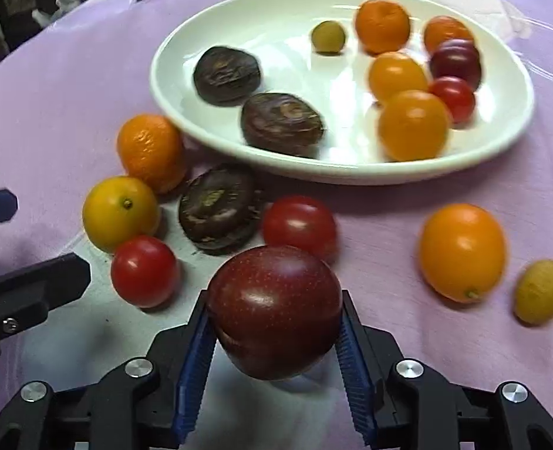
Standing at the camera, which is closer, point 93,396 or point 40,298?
point 93,396

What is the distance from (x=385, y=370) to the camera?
8.2cm

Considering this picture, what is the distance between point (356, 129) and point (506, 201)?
94mm

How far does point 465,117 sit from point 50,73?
15.70 inches

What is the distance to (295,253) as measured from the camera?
0.360 ft

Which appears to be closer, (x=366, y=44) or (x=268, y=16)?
(x=366, y=44)

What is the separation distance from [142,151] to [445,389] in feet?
0.524

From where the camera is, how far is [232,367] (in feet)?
0.433

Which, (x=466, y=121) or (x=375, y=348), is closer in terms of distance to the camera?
(x=375, y=348)

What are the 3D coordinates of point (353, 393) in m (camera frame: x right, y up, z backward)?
(0.020, -0.044, -0.085)

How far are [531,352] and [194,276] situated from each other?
0.497 feet

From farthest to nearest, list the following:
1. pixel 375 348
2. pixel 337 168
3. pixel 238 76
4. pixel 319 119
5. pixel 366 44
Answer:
pixel 366 44
pixel 238 76
pixel 319 119
pixel 337 168
pixel 375 348

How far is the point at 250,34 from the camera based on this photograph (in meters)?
0.277

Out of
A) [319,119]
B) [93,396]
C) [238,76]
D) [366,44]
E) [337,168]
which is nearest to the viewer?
[93,396]

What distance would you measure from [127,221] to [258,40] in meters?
0.205

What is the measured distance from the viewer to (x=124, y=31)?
350 mm

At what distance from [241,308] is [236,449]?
0.060m

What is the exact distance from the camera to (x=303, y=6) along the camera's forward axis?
287mm

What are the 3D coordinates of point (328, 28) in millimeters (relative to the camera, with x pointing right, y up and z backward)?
(39, 145, -238)

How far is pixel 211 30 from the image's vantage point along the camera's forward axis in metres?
0.262

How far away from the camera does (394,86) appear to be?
185 mm

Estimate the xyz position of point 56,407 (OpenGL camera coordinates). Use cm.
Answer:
(-5.0, -4.3, -6.4)

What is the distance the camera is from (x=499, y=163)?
178mm
